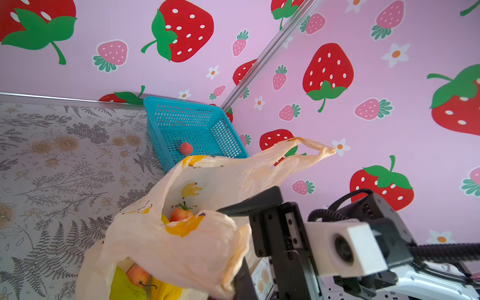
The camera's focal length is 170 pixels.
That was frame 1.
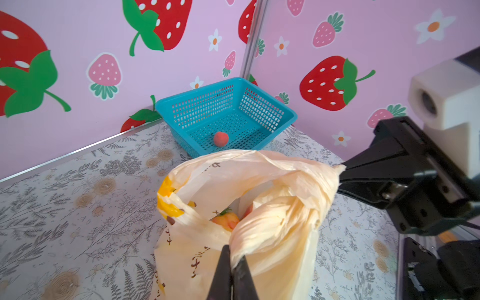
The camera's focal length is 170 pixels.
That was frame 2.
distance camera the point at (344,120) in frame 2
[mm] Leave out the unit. 611
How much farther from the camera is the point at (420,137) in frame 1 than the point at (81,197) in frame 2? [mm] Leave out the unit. 172
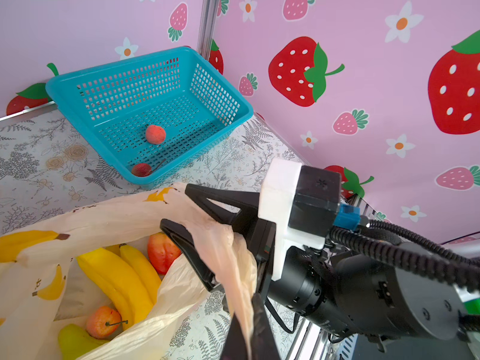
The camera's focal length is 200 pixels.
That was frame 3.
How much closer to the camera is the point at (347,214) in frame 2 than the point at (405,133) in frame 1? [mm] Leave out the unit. 75
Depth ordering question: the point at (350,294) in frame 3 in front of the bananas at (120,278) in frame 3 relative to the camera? yes
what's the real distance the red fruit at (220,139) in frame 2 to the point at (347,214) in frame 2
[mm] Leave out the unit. 404
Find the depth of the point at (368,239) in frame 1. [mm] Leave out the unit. 124
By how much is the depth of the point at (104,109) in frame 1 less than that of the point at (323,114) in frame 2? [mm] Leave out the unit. 145
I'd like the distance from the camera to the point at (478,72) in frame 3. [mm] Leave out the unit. 375
